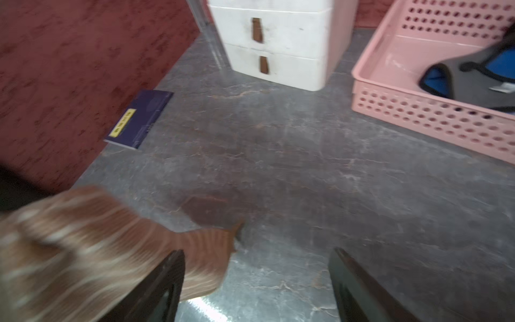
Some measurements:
What's the horizontal offset of the beige striped cloth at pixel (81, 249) from the tool tip in this view?

left: 0.101 m

How far forward must the end effector still travel before its fingertips draw level with the beige striped cloth?

approx. 0.008 m

